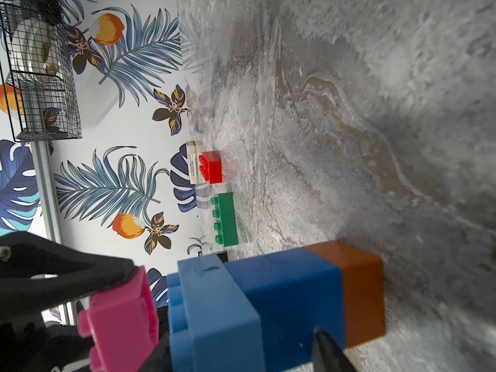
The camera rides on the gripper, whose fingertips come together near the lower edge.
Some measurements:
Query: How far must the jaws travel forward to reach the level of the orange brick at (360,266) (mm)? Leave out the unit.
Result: 16
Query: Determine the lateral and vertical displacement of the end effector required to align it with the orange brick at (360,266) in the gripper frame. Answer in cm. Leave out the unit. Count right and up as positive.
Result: 4.2, 2.2
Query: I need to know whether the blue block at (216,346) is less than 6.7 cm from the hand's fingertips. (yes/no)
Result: yes
